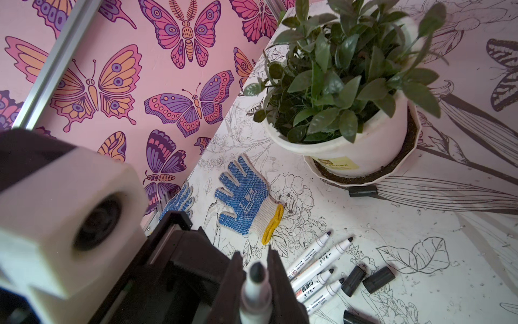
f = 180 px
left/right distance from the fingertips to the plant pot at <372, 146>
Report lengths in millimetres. 131 mm right
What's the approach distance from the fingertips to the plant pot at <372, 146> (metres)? 0.118 m
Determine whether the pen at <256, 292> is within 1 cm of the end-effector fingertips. No
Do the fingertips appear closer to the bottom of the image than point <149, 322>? No
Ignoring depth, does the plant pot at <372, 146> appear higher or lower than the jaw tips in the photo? Higher
